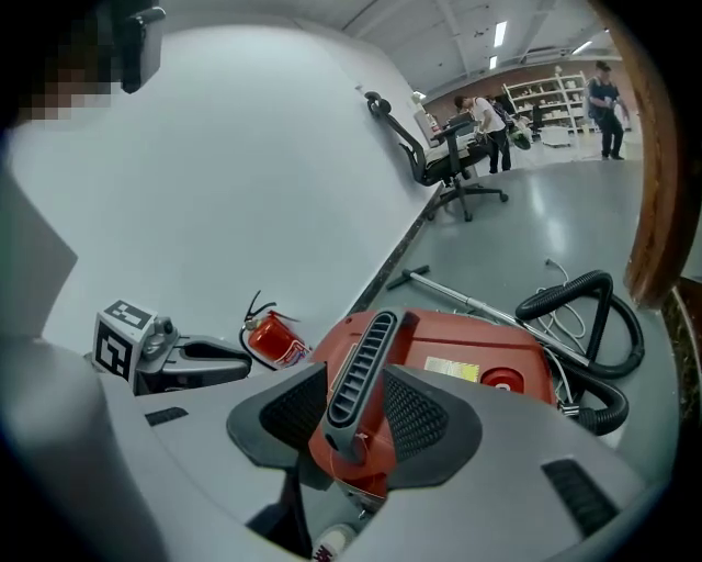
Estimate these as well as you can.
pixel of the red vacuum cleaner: x=471, y=350
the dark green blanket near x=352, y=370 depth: not in view
